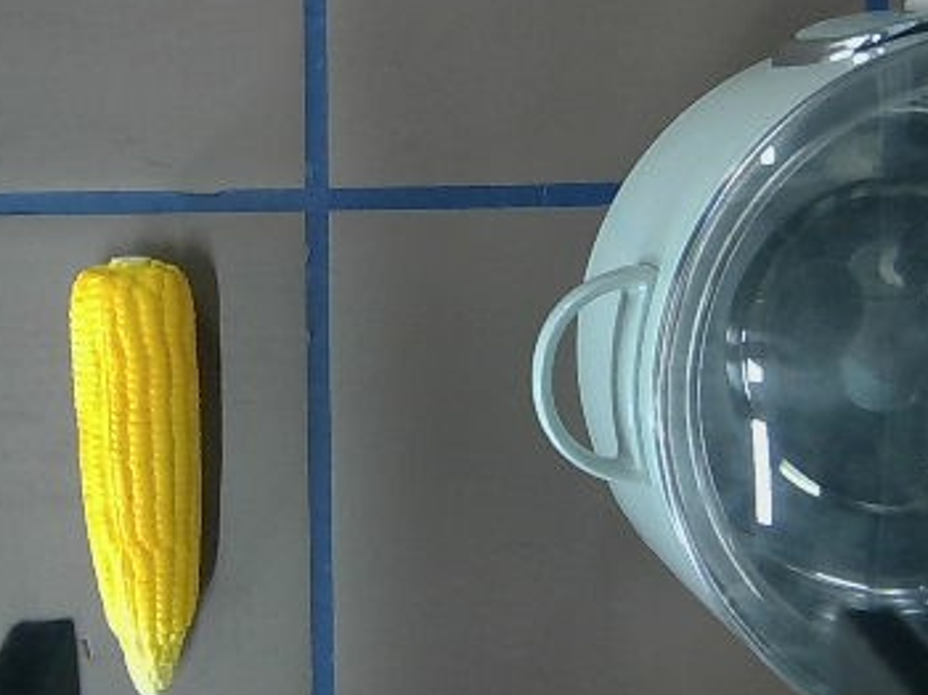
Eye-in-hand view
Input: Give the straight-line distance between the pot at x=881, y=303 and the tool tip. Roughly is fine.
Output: ~354 mm
